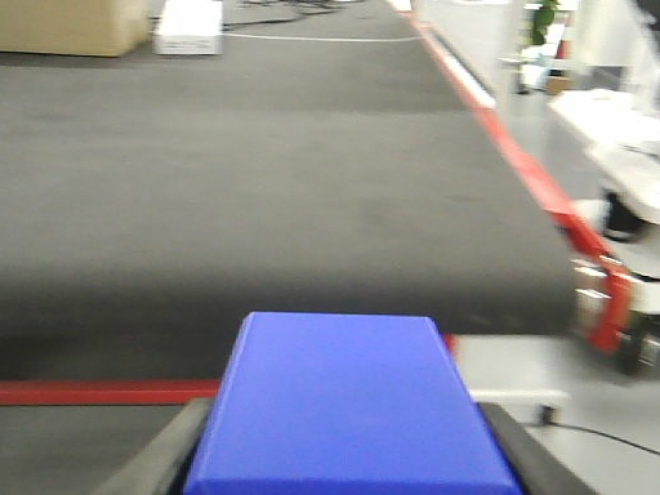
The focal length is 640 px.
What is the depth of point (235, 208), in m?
0.733
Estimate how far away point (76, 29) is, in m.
1.370
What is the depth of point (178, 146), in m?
0.909
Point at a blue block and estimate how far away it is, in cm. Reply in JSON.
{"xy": [352, 490], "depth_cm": 8.7}
